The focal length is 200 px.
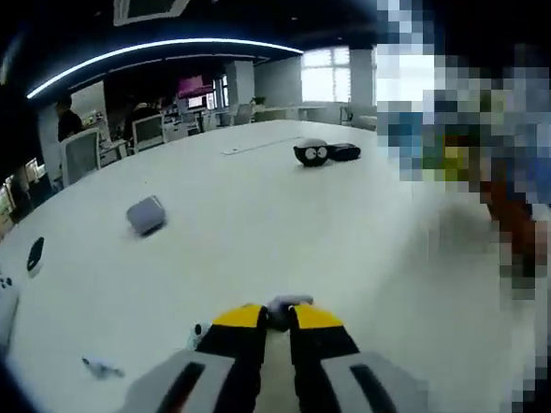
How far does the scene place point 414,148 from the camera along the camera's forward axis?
11.9cm

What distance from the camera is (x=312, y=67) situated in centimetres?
464.9

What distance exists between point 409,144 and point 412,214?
0.417 feet

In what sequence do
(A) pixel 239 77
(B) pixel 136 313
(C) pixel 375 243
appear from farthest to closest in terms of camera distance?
(A) pixel 239 77
(C) pixel 375 243
(B) pixel 136 313

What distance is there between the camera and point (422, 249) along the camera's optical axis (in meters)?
0.15

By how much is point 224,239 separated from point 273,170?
0.657ft

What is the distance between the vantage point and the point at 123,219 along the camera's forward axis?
0.787ft

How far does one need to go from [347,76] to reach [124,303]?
5729mm

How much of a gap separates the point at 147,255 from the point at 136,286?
0.04 meters

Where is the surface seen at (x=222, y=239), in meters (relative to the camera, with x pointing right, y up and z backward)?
(-0.054, -0.033, -0.193)

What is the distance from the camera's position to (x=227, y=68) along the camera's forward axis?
5.39 m

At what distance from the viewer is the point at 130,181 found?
39.7 centimetres

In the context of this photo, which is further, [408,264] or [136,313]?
[408,264]

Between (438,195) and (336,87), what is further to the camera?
(336,87)

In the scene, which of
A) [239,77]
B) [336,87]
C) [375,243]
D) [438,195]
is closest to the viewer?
[375,243]

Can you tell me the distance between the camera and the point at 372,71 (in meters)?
3.62

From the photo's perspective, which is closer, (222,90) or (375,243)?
(375,243)

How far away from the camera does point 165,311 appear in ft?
0.39

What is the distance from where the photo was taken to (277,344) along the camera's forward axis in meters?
0.10

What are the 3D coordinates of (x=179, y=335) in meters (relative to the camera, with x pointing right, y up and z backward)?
(-0.066, -0.087, -0.101)

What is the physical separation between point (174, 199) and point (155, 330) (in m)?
0.22

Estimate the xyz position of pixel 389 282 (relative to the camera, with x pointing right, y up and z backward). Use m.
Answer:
(0.091, -0.060, -0.130)
